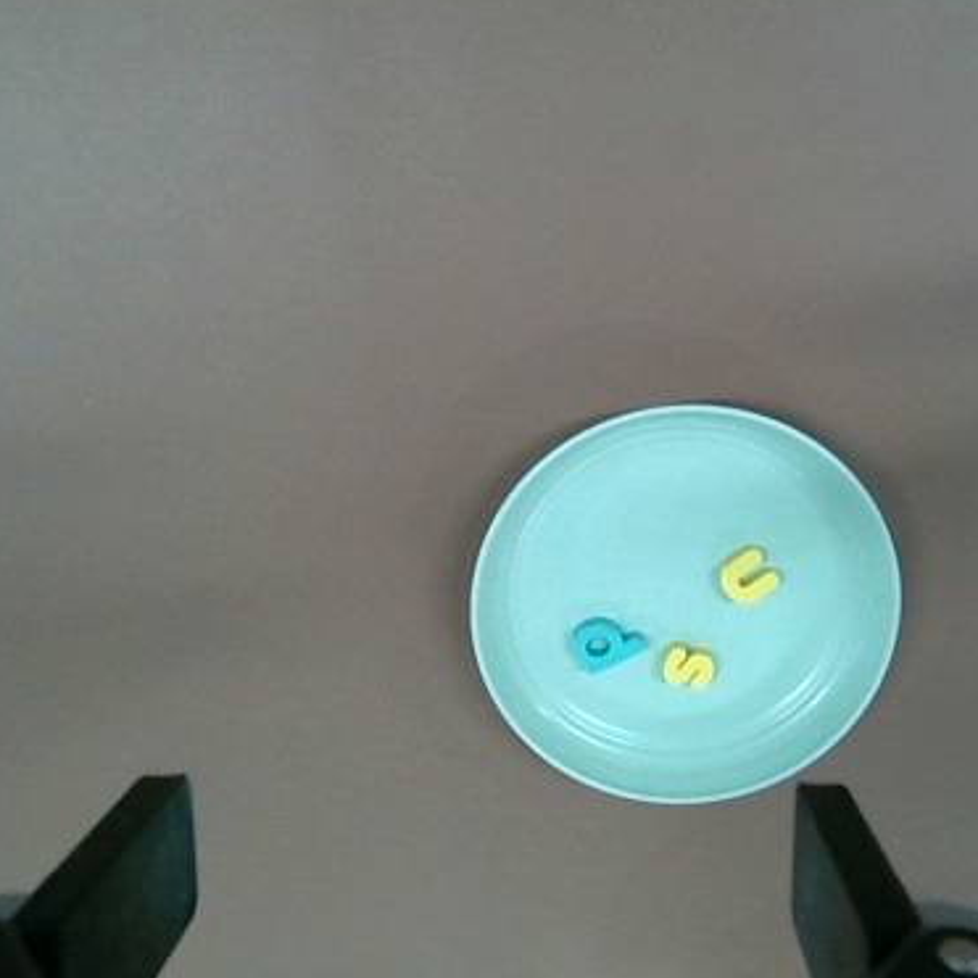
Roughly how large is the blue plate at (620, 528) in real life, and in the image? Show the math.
Real size ≈ 19.6 cm
Opposite edges: (473, 604), (900, 604)
Size in pixels = 900 − 473 = 427 px
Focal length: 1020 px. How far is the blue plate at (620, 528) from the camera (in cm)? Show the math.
Depth = focal length × real size / size in pixels = 1020 × 19.6 / 427 = 46.8 cm
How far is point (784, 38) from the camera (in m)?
0.429
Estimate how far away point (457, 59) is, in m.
0.431
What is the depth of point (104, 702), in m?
0.506
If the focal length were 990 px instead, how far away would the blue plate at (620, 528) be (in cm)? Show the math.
Depth = focal length × real size / size in pixels = 990 × 19.6 / 427 = 45.4 cm
